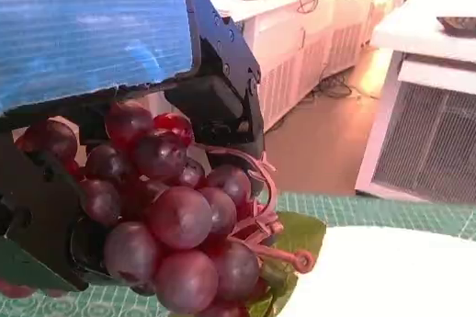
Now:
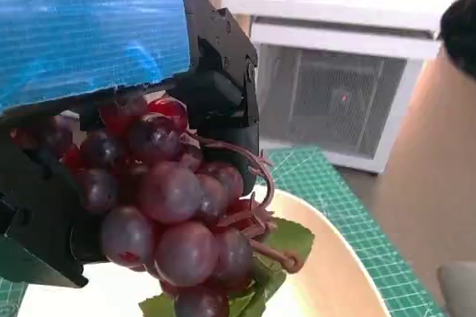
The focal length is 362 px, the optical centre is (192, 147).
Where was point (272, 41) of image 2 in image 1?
[422, 82]
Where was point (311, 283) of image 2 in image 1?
out of view
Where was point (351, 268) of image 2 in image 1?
out of view
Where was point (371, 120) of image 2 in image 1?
out of view
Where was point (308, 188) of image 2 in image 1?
out of view
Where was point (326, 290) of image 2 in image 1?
out of view
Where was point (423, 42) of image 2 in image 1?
out of view
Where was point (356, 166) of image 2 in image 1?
out of view
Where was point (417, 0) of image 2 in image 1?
out of view
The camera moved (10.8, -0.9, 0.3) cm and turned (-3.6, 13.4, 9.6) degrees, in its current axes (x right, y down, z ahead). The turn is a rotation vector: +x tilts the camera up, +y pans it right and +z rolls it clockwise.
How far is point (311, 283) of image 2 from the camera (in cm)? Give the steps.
Match in image 1: out of view, so can't triangulate
Depth ≈ 29.0 cm
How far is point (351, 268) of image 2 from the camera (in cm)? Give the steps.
Match in image 1: out of view, so can't triangulate
Depth ≈ 25.8 cm
